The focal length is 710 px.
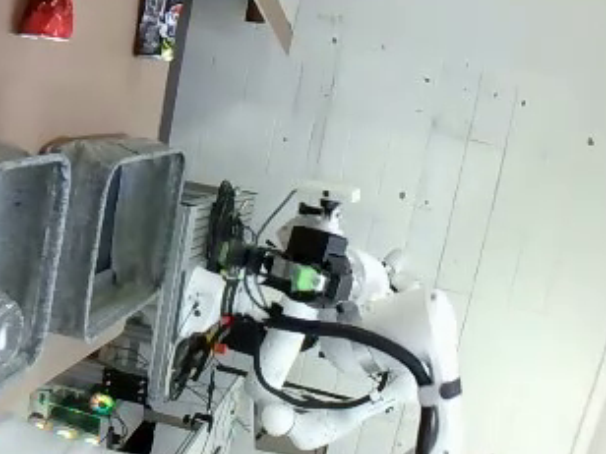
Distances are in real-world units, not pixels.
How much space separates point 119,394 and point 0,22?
1.84 meters

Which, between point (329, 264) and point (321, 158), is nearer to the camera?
point (329, 264)

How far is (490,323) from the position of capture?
3.58 metres

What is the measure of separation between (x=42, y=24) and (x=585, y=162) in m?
3.22

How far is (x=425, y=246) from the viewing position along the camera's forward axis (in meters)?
3.57

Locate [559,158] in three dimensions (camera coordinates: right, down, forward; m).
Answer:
(1.280, -0.358, 3.414)

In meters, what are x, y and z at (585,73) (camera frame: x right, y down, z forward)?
(1.408, -0.779, 3.335)

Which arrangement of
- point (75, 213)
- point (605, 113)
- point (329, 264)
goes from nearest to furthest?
point (75, 213) < point (329, 264) < point (605, 113)

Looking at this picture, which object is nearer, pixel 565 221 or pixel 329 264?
pixel 329 264

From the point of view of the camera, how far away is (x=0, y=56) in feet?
2.07

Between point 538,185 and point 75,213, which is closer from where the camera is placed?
point 75,213

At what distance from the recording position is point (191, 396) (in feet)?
8.77

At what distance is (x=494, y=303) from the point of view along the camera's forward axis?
356.0 cm

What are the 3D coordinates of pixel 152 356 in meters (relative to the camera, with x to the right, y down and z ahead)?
(-0.435, 0.375, 2.022)

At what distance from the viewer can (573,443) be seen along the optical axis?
3.60 m

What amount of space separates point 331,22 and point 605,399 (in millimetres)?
2376

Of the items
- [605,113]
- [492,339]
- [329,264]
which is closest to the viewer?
[329,264]

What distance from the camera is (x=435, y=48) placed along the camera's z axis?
3.42 metres

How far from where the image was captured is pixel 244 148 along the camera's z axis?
3613 millimetres

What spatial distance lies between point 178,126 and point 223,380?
143.9 centimetres

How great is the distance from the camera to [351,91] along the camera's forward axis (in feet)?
11.52

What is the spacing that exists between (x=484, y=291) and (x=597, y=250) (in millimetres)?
623

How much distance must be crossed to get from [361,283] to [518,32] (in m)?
2.83
